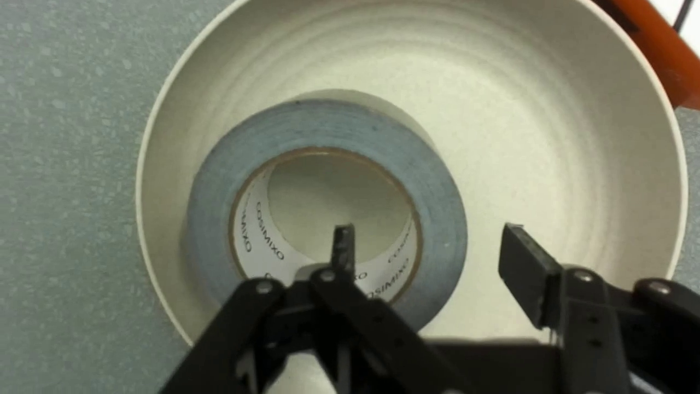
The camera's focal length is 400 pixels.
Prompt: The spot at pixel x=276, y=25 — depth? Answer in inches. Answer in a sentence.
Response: From where the picture was taken, the spot at pixel x=276, y=25 is about 6.9 inches away.

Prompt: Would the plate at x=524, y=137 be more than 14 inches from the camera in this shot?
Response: no

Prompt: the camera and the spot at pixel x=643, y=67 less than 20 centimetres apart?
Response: yes

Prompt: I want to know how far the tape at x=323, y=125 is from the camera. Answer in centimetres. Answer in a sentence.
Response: In camera coordinates, the tape at x=323, y=125 has a depth of 14.7 centimetres.

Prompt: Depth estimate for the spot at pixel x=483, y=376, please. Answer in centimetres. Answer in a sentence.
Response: The z-distance from the camera to the spot at pixel x=483, y=376 is 8.5 centimetres.

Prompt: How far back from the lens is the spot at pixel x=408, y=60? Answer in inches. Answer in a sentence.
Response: The z-distance from the camera to the spot at pixel x=408, y=60 is 7.5 inches.

